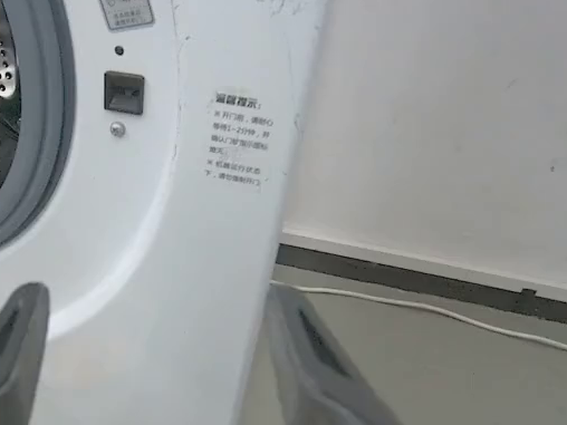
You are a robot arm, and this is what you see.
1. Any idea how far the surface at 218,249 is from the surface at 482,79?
0.588m
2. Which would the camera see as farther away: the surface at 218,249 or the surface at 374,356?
The surface at 374,356, I'd say.
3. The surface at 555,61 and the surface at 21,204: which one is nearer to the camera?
The surface at 21,204, by the look of it.
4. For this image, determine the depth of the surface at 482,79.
The surface at 482,79 sits about 0.798m away.
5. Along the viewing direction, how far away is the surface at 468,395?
Estimated at 0.806m.
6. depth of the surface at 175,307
That's 0.344m.
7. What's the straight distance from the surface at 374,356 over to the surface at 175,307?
Approximately 0.552m.
